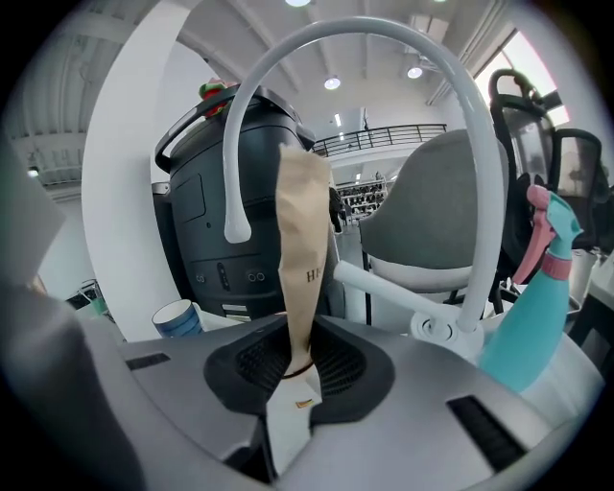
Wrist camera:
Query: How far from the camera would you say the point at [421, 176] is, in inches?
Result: 8.4 in
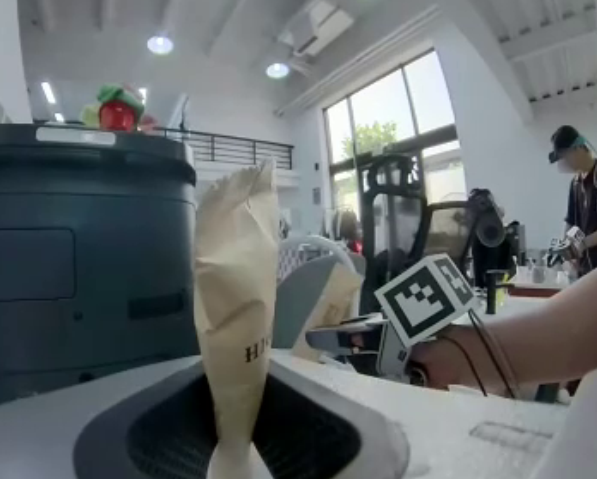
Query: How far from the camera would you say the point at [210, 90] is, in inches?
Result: 213.6 in
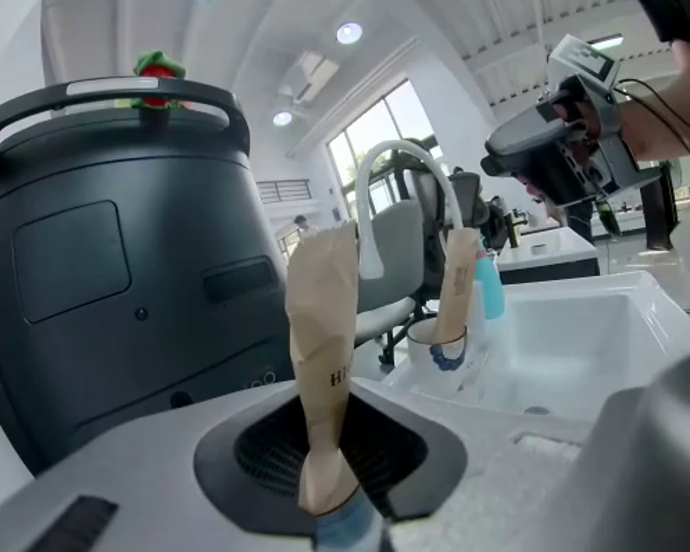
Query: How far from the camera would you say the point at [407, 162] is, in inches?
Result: 37.7 in
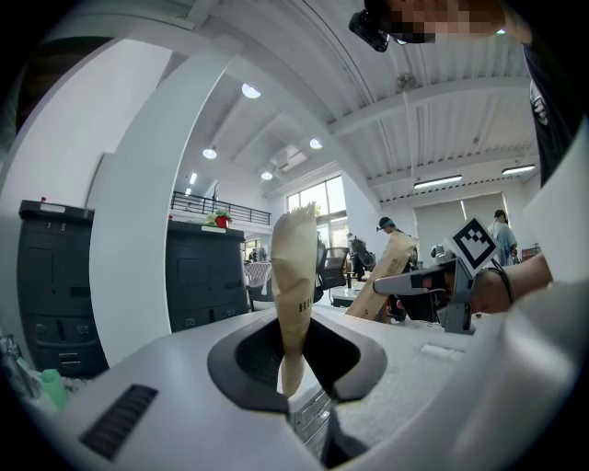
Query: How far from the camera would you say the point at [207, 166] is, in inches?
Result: 199.5 in
